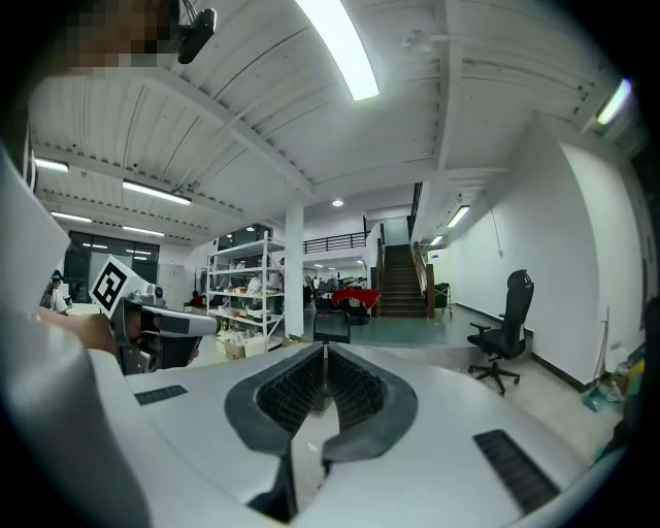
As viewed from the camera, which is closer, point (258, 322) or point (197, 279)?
point (258, 322)

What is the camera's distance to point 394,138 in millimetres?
1514

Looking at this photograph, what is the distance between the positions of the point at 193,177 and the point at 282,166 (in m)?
1.623

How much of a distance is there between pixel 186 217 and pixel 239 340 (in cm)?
363.4

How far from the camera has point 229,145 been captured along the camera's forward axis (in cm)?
150.0

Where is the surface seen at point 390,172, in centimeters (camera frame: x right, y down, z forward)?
(94.4, -140.8, 202.1)

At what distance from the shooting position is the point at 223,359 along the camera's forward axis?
1.994m

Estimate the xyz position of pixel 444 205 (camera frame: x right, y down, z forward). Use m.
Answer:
(2.739, -1.429, 2.976)

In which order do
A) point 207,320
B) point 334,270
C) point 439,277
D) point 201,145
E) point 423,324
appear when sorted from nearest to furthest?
point 207,320, point 201,145, point 423,324, point 439,277, point 334,270

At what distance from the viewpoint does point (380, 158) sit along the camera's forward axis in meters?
1.888

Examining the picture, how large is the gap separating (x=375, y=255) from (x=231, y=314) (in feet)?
14.319

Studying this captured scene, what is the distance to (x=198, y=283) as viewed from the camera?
5.076 meters

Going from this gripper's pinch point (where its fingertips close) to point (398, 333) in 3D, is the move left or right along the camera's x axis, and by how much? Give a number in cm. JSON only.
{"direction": "right", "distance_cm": 125.2}

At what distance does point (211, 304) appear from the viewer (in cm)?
534.3

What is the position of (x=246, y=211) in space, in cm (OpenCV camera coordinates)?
(-187.8, -130.4, 332.7)

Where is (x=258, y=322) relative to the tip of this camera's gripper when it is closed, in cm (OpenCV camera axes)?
(-104.5, 79.3, 210.8)

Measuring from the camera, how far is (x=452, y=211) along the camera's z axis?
10.494 feet

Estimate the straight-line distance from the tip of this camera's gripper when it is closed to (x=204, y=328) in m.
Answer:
0.154

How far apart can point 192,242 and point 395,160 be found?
268.34 inches

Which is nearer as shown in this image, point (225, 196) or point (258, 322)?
point (258, 322)

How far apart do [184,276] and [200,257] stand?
3.265ft

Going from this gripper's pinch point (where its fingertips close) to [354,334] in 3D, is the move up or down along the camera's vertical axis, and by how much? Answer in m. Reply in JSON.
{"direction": "down", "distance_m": 1.137}

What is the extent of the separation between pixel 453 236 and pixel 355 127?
15.389 feet

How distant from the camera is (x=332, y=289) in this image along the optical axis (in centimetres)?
480.7

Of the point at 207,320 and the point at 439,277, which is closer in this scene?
the point at 207,320

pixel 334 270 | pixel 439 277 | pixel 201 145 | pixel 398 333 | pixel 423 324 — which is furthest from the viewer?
pixel 334 270

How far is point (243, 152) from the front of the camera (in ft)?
5.450
